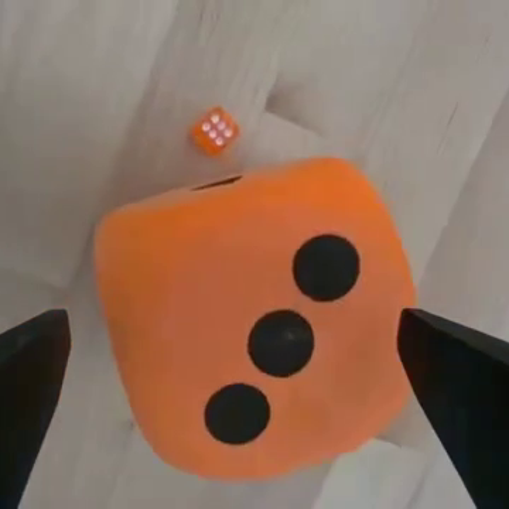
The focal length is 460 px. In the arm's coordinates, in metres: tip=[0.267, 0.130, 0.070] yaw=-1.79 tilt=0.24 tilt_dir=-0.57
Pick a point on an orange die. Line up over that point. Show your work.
Orange die: pixel (215, 132)
Spot straight below the gripper: (238, 326)
Gap right in the picture ≈ 0.002 m
Gap up in the picture ≈ 0.056 m
Picture right, in the arm's axes = (cos(yaw), sin(yaw)) = (cos(-1.79), sin(-1.79)) = (-0.217, -0.976)
Picture up, in the arm's axes = (-sin(yaw), cos(yaw)) = (0.976, -0.217)
Move = gap right × picture right + gap up × picture up = 0.002 × (-0.217, -0.976) + 0.056 × (0.976, -0.217) = (0.054, -0.014) m
Target = tip + move = (0.267, 0.130) + (0.054, -0.014) = (0.321, 0.116) m
Length of the move = √(0.054² + (-0.014)²) = 0.056 m
Lined up before moving (within 0.02 m)? 0.056 ≥ 0.02, so no
